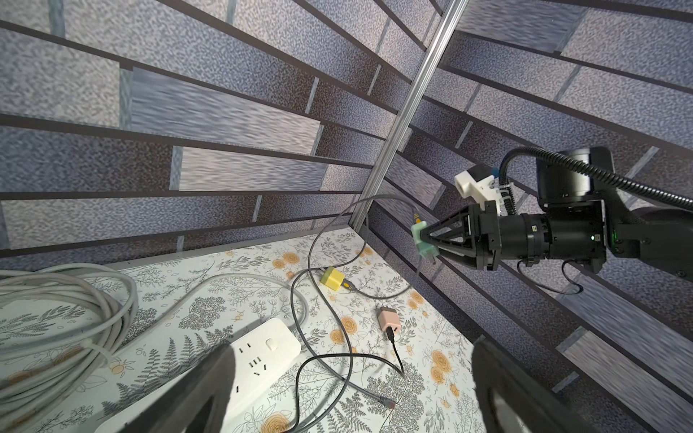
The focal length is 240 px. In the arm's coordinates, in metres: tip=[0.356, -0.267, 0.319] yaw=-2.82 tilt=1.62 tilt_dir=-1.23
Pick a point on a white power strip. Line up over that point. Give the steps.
White power strip: pixel (268, 349)
Spot straight below the gripper: below the image
Gap right in the image ~ -0.028 m
Gap up in the image ~ 0.191 m
Image right, in the arm's axes = (cos(yaw), sin(yaw)) = (cos(-2.82), sin(-2.82)) = (-0.949, -0.316)
Image up, in the arm's axes = (-sin(yaw), cos(yaw)) = (0.316, -0.949)
Move = gap right * image right + gap up * image up = -0.028 * (-0.949, -0.316) + 0.191 * (0.316, -0.949) = (0.087, -0.172) m
Target = tip + move = (0.356, -0.267) + (0.087, -0.172) = (0.443, -0.439) m
Distance to move = sqrt(0.087**2 + (-0.172)**2) = 0.193 m
Lined up to begin with (within 0.02 m)? 0.193 >= 0.02, so no
